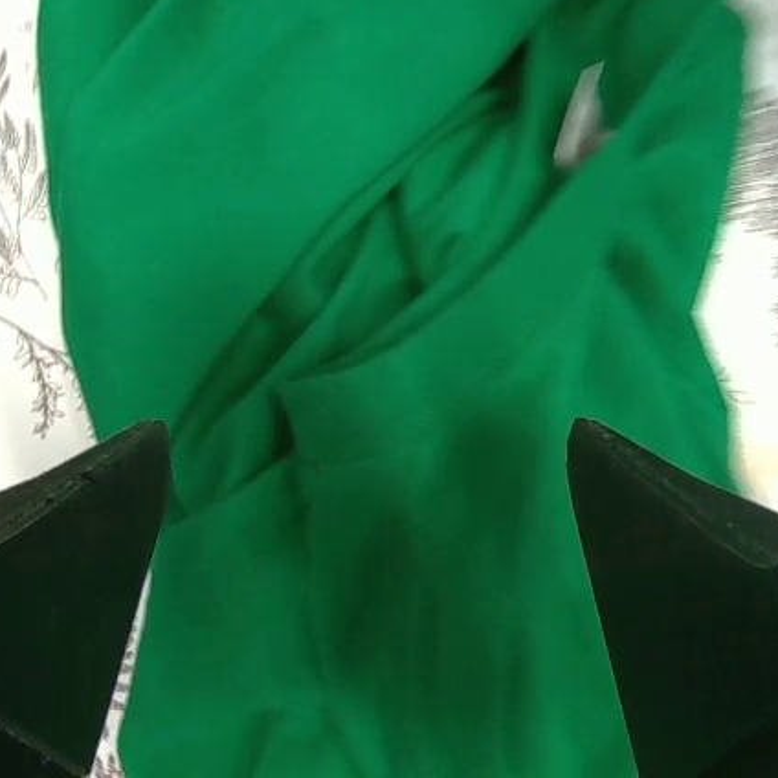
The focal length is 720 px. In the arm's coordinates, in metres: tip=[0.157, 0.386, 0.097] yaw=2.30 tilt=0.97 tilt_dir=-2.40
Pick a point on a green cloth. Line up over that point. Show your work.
Green cloth: pixel (334, 268)
Where the gripper would land: (370, 436)
Error right in the image ≈ -0.010 m
Error up in the image ≈ 0.043 m
Image right, in the arm's axes = (cos(yaw), sin(yaw)) = (cos(2.30), sin(2.30)) = (-0.666, 0.746)
Image up, in the arm's axes = (-sin(yaw), cos(yaw)) = (-0.746, -0.666)
Move = error right * image right + error up * image up = -0.010 * (-0.666, 0.746) + 0.043 * (-0.746, -0.666) = (-0.025, -0.036) m
Goal = tip + move = (0.157, 0.386) + (-0.025, -0.036) = (0.132, 0.350) m
Length of the move = sqrt((-0.025)^2 + (-0.036)^2) = 0.044 m
Lined up already (within 0.02 m)? 0.044 >= 0.02, so no
